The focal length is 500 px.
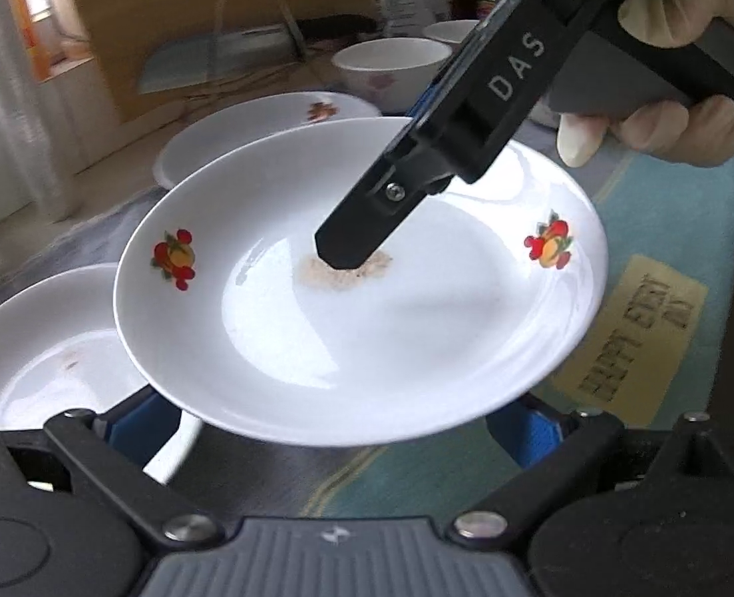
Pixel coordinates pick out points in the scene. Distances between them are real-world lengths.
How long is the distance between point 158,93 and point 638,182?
0.412 meters

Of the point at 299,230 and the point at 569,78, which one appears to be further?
the point at 299,230

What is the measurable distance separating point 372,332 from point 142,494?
4.20 inches

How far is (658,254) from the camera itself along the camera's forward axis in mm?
270

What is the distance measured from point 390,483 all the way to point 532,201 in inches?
4.76

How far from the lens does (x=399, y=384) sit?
5.86 inches

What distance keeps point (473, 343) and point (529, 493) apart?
0.087m

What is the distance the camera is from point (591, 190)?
0.323m

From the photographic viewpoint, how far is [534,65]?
0.106 meters

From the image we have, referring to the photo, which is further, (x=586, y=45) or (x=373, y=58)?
(x=373, y=58)

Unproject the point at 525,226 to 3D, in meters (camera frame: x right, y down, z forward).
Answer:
(0.058, -0.026, 0.175)

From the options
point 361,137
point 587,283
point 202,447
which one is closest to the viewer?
point 587,283

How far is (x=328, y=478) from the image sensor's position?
0.624 ft

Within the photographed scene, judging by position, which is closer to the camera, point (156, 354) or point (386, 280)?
point (156, 354)

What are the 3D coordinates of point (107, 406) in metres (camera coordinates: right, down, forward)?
(-0.128, 0.056, 0.221)

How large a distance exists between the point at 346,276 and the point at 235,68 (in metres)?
0.353

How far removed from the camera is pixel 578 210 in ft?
0.502

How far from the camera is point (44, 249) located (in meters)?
0.337

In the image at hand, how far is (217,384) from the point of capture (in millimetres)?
140

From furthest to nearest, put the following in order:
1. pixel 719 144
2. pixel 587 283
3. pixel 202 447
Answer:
pixel 202 447 > pixel 719 144 > pixel 587 283

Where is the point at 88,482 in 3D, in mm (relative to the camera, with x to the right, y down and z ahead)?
(-47, 32, 71)

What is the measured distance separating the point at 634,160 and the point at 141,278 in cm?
36.7

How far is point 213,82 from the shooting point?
0.430 m
